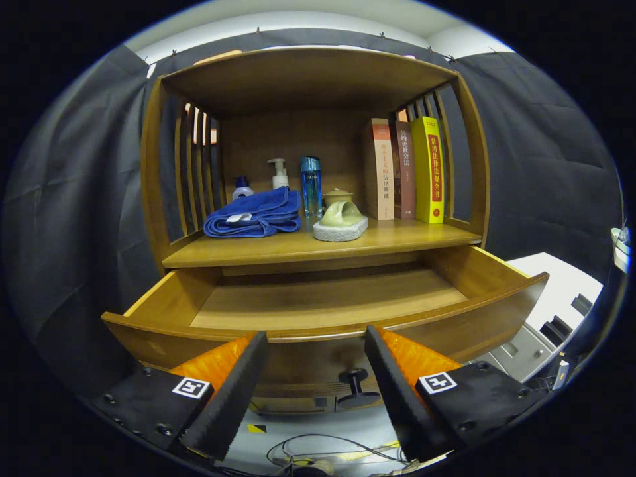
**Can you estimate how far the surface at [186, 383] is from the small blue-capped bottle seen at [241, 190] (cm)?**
Approximately 57.9 centimetres.

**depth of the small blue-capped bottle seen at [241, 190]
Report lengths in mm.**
Depth: 566 millimetres.

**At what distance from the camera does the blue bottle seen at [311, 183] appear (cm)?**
56.9 centimetres or so.

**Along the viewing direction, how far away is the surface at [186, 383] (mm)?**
It's about 56 millimetres away.

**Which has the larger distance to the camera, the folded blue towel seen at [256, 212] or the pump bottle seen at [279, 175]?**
Probably the pump bottle.

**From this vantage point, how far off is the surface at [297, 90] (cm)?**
Approximately 40.3 centimetres.

